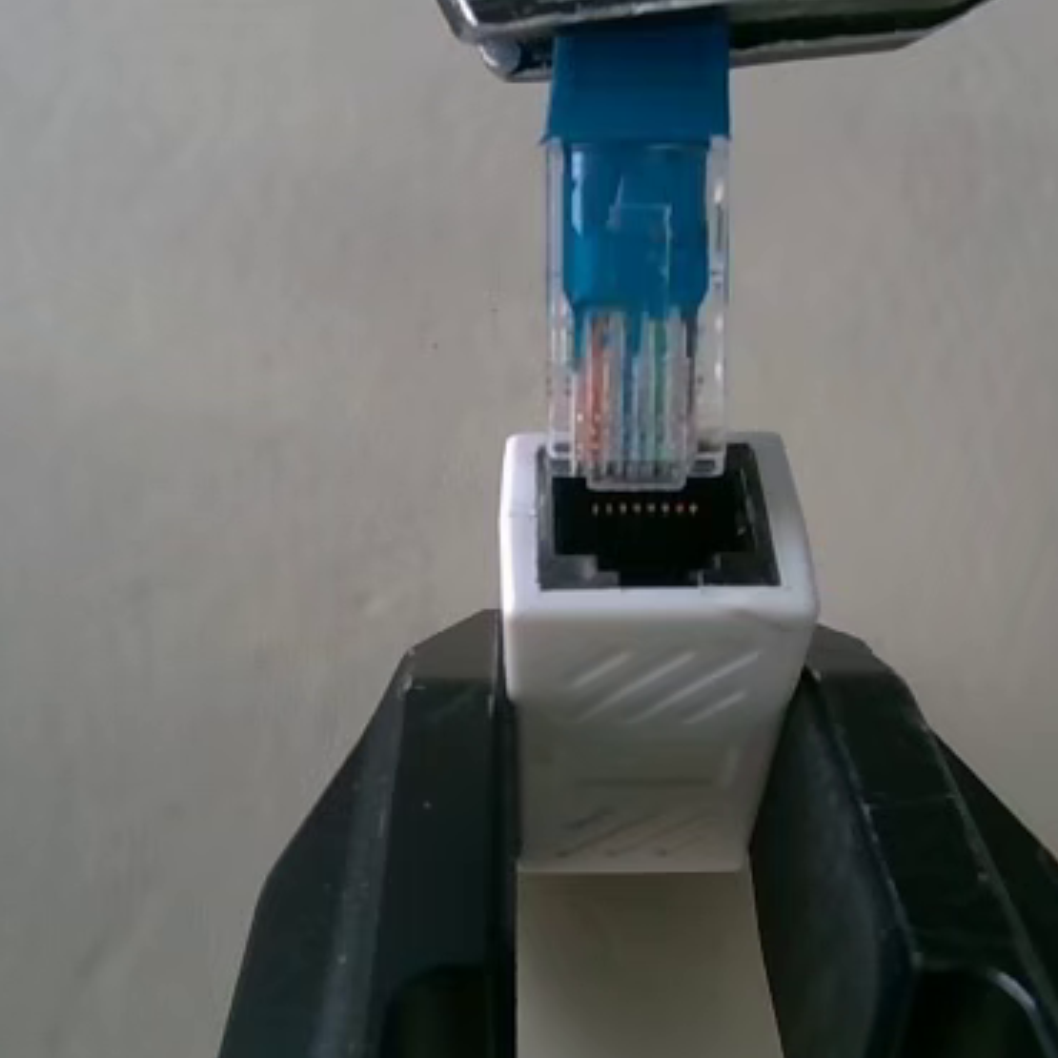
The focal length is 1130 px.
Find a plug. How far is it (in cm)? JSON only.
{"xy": [636, 330], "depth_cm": 7.4}
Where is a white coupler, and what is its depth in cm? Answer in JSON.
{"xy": [647, 670], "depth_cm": 7.8}
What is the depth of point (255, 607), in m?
0.107
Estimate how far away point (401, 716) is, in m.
0.075
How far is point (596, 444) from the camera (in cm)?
7.7
